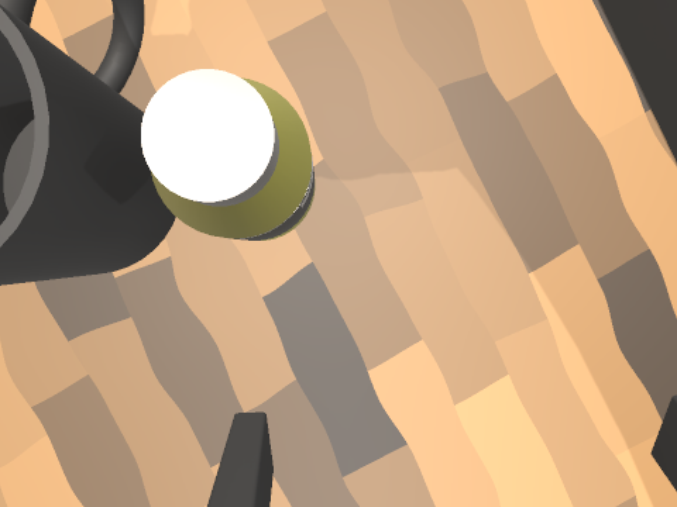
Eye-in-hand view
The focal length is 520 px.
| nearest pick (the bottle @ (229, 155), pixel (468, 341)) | bottle @ (229, 155) |
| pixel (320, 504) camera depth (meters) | 0.21 |
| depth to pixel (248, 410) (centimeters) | 21 |
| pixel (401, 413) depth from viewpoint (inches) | 8 |
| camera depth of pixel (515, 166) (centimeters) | 21 |
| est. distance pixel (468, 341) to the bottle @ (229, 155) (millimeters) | 136 |
